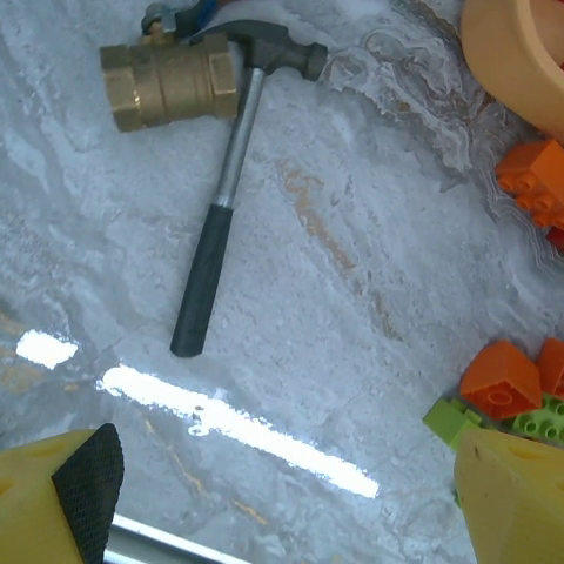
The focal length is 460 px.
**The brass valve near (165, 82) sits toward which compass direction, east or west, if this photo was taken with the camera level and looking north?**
West

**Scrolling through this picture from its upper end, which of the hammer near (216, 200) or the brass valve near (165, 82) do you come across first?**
The brass valve

